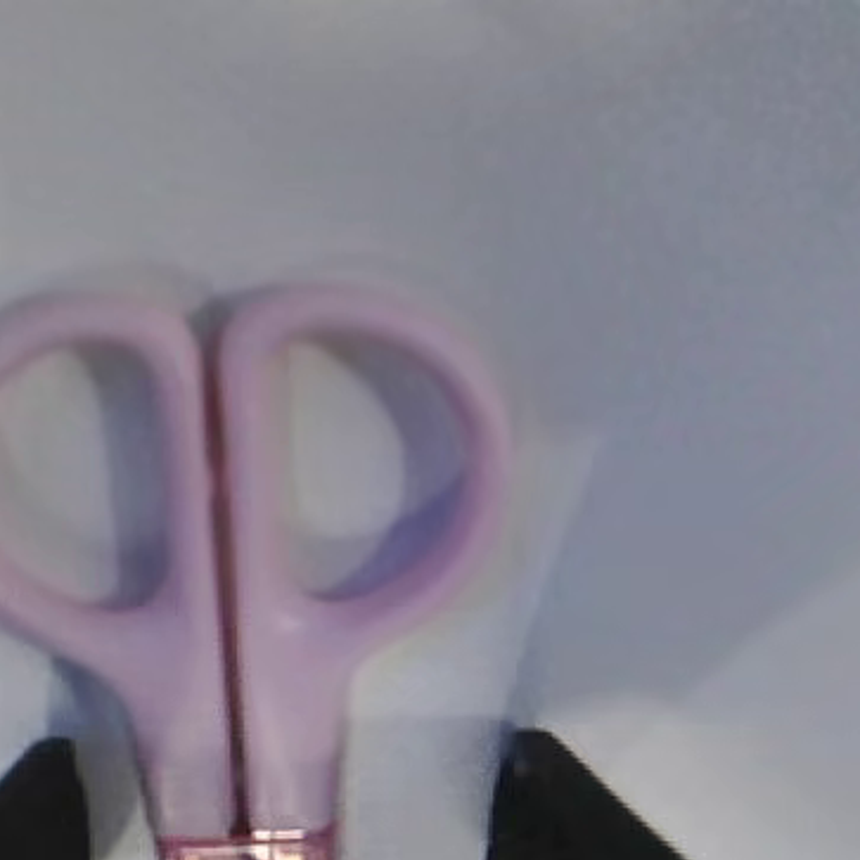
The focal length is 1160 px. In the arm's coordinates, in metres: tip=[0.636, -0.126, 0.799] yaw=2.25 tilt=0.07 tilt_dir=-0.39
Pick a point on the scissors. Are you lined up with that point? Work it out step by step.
Scissors: pixel (235, 605)
Where the gripper would land: (282, 768)
Gap right in the image: about -0.004 m
Gap up in the image: about 0.022 m
Image right, in the arm's axes = (cos(yaw), sin(yaw)) = (cos(2.25), sin(2.25)) = (-0.628, 0.778)
Image up, in the arm's axes = (-sin(yaw), cos(yaw)) = (-0.778, -0.628)
Move = gap right * image right + gap up * image up = -0.004 * (-0.628, 0.778) + 0.022 * (-0.778, -0.628) = (-0.015, -0.017) m
New position = tip + move = (0.636, -0.126) + (-0.015, -0.017) = (0.621, -0.143) m
Distance to move = sqrt((-0.015)^2 + (-0.017)^2) = 0.023 m
Lined up (within 0.02 m)? 0.023 >= 0.02, so no
